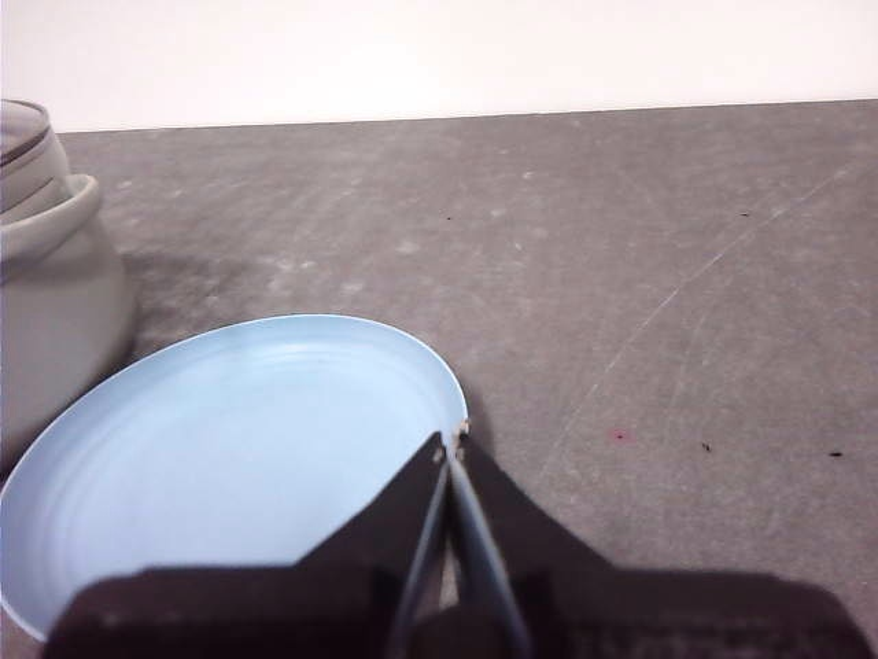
[request] to reach the blue plate near x=233, y=446 do the jaws go right?
[reply] nope
[request] With 10 cm more along my pointing direction, would I still be short of the blue plate near x=233, y=446?
[reply] yep
[request] tcp to the lid near x=22, y=120 along the approach axis, how far
Answer in cm. Just the number.
[reply] 23.7
[request] How far must the arm move sideways so the gripper is aligned with the lid near x=22, y=120? Answer in cm.
[reply] left: 23.0
[request] In the image seen by the wrist camera, must the arm shift upward or downward to aim at the lid near x=22, y=120?
[reply] up
